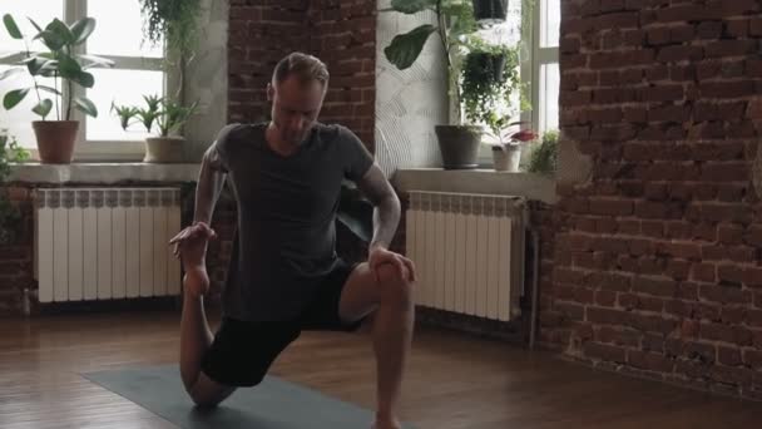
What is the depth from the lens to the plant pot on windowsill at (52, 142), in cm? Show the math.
Opposite edges: (32, 125), (79, 125)
Actual span parallel to the image plane ≈ 23.9 cm
Span in pixels = 79 - 32 = 47 px
Focal length ≈ 1130 px
Distance from the camera = focal length × actual span / span in pixels = 1130 × 23.9 / 47 = 574.6 cm
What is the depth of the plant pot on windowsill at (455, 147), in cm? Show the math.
Opposite edges: (435, 133), (482, 133)
Actual span parallel to the image plane ≈ 23.6 cm
Span in pixels = 482 - 435 = 47 px
Distance from the camera = focal length × actual span / span in pixels = 1130 × 23.6 / 47 = 567.4 cm
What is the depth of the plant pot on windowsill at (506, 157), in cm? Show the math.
Opposite edges: (492, 155), (521, 155)
Actual span parallel to the image plane ≈ 13.7 cm
Span in pixels = 521 - 492 = 29 px
Distance from the camera = focal length × actual span / span in pixels = 1130 × 13.7 / 29 = 533.8 cm
